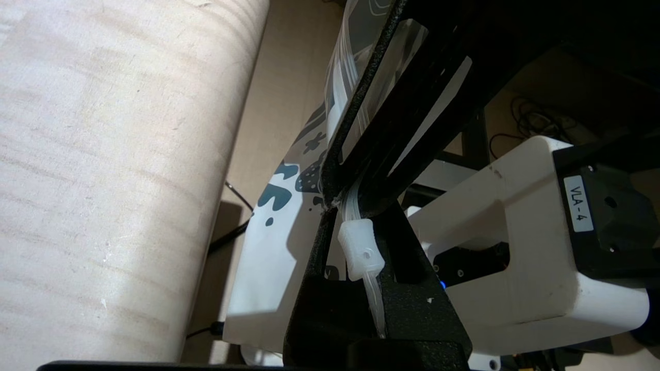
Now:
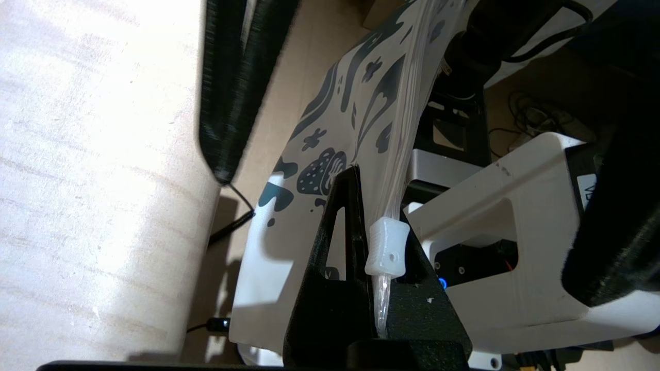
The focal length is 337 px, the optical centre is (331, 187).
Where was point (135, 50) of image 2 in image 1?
[142, 62]
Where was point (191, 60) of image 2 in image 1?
[193, 70]
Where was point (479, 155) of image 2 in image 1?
[478, 159]
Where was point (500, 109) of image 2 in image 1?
[503, 115]
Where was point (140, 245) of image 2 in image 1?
[145, 242]
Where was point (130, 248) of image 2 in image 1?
[135, 245]
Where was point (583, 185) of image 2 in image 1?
[570, 186]
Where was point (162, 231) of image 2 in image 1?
[165, 230]
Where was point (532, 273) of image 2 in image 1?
[522, 272]
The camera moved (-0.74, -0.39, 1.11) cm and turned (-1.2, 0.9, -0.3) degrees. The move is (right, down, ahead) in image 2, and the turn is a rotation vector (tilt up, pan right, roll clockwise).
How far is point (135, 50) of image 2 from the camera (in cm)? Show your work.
Same point in image 1: (142, 62)
Lens distortion: small
Corrected for the turn = (142, 62) rotated by (1.2, -0.9, 0.3) degrees = (134, 52)
Parallax in y = 52 - 50 = 2 px, too small to triangulate
Depth by eye ≈ 20.9 cm
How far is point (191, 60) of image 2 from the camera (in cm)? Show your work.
Same point in image 1: (193, 70)
Lens distortion: small
Corrected for the turn = (193, 70) rotated by (1.2, -0.9, 0.3) degrees = (186, 60)
Parallax in x = 186 - 191 = -5 px, too small to triangulate
Depth by eye ≈ 21.8 cm
